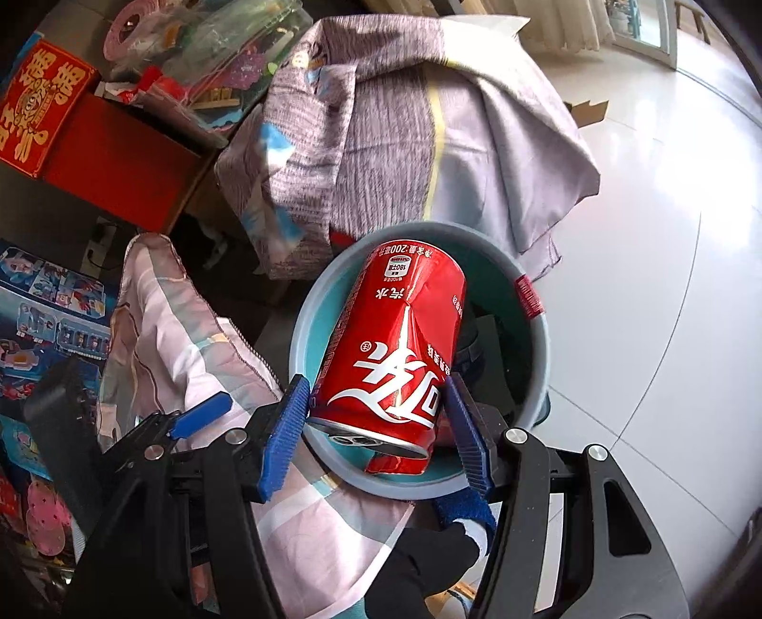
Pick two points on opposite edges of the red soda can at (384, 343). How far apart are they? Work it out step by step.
Actual span: about 5.2 cm
Endpoints: (333, 332), (452, 359)
Apparent span = sqrt((452 - 333)^2 + (359 - 332)^2) = 122 px
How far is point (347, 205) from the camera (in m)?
0.266
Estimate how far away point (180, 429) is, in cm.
16.5
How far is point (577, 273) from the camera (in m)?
0.538
